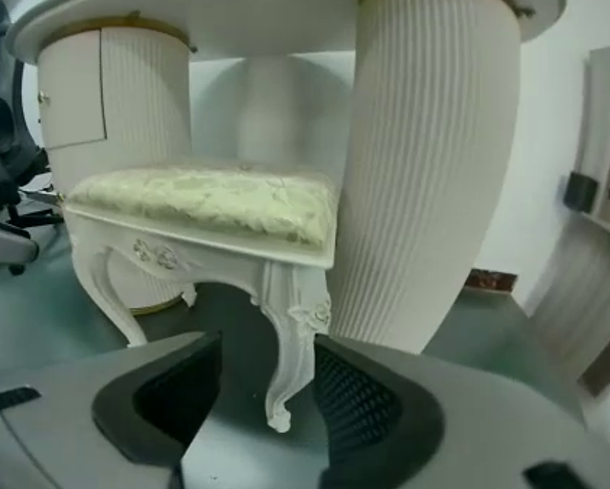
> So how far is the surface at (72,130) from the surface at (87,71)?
122 mm
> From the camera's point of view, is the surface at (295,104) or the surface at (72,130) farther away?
The surface at (295,104)
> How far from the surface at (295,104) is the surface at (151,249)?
619 mm
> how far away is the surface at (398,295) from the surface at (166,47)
676 mm
